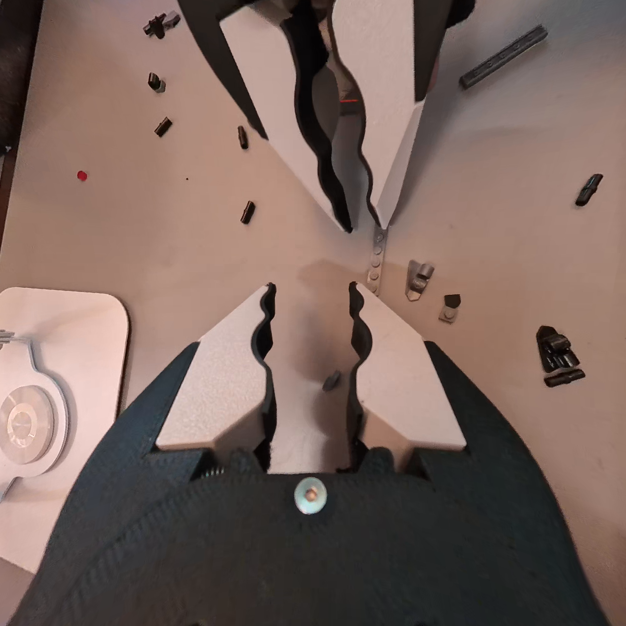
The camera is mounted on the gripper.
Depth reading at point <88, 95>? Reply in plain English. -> Estimated at 24.9 centimetres.
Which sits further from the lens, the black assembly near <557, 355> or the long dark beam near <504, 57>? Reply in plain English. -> Probably the long dark beam.
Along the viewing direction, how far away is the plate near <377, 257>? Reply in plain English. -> The depth is 16.5 centimetres.
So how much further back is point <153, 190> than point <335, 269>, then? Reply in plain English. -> Point <153, 190> sits 4.5 centimetres further back.
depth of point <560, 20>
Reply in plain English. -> Estimated at 15.2 centimetres.
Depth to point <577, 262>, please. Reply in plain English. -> Point <577, 262> sits about 14.0 centimetres away.
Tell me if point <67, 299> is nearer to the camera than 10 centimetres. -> No
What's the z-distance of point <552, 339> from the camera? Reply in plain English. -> Maybe 13.5 centimetres.
